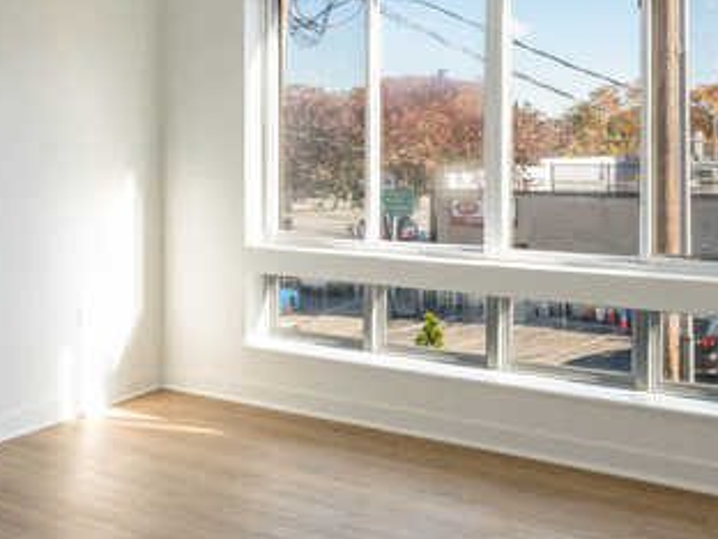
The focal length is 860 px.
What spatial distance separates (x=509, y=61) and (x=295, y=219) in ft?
4.52

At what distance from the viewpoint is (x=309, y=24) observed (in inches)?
163

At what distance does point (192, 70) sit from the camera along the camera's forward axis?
4.39 meters

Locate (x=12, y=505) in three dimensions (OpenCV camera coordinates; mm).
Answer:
(-1215, 829, 3222)

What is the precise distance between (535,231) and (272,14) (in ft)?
5.77

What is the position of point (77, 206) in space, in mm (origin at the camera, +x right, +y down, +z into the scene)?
(-1317, -306, 4169)

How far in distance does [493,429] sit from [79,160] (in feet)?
7.52

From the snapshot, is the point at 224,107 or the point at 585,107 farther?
the point at 224,107

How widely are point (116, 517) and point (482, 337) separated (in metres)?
1.61

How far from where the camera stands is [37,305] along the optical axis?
4.06 meters

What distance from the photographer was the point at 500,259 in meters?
3.62

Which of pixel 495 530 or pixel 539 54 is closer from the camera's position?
pixel 495 530

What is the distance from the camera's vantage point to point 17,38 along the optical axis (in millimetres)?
3836

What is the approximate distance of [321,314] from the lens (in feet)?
13.9

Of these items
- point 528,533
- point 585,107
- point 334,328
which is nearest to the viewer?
point 528,533

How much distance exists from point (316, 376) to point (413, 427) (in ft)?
1.84

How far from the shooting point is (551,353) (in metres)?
3.57

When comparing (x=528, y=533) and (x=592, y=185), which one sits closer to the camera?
(x=528, y=533)

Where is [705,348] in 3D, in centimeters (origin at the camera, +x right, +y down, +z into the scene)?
(133, 30, 319)

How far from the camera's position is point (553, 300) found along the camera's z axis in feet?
11.3

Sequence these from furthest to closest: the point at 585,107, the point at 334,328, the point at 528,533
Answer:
the point at 334,328
the point at 585,107
the point at 528,533

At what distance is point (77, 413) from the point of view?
427 cm

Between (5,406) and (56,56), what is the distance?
5.18ft
